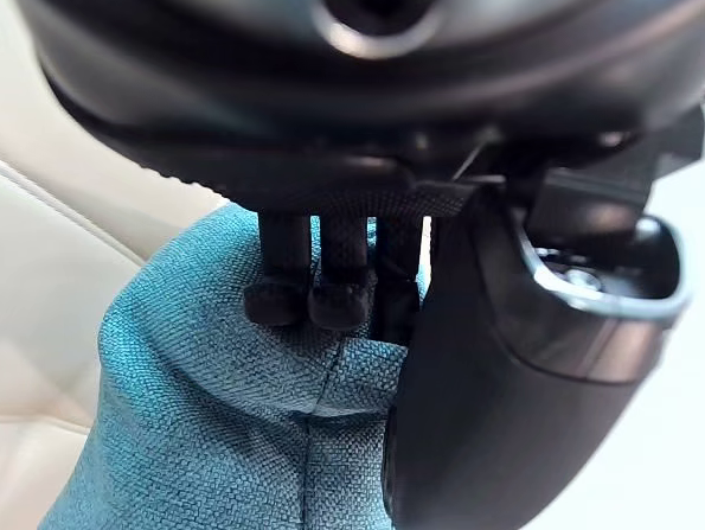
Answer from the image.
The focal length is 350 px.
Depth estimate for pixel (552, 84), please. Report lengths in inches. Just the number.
1.8
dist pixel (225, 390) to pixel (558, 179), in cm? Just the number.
9.0
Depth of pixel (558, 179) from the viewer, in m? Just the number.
0.051
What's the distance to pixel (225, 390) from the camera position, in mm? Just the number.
94
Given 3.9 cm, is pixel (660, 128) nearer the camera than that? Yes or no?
no
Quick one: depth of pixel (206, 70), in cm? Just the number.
4.9
